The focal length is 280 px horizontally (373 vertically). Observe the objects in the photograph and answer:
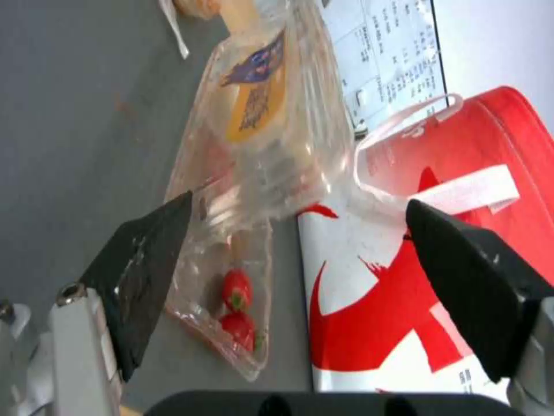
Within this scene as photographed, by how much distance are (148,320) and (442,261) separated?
101mm

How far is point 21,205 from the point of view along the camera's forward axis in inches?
4.35

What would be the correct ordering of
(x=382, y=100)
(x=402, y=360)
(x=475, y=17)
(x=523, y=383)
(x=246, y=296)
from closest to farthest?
1. (x=523, y=383)
2. (x=246, y=296)
3. (x=402, y=360)
4. (x=475, y=17)
5. (x=382, y=100)

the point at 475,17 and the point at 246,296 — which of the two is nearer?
the point at 246,296

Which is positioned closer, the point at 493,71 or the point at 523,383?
the point at 523,383

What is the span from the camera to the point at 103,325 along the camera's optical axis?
70mm

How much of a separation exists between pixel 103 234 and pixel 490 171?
0.27 metres

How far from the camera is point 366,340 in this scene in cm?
29.2

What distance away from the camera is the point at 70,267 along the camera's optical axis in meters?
0.12

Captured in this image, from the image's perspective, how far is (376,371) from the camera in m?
0.28

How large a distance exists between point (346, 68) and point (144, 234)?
2922mm

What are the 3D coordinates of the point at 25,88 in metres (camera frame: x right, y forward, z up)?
(-0.112, 0.123, 0.040)

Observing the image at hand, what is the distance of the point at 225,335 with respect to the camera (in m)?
0.18

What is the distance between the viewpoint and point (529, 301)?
2.69 inches

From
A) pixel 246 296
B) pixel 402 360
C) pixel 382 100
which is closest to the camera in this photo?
pixel 246 296

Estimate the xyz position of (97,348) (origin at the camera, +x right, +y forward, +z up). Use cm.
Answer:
(-4.0, 6.2, -2.3)

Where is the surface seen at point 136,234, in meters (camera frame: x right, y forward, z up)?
(-0.045, 0.090, -0.006)

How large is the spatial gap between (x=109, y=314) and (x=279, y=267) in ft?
0.90

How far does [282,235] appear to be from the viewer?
0.38 meters

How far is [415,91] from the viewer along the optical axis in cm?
280.3

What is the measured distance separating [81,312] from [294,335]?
0.916ft

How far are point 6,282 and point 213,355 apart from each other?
123mm

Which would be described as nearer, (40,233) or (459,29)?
(40,233)
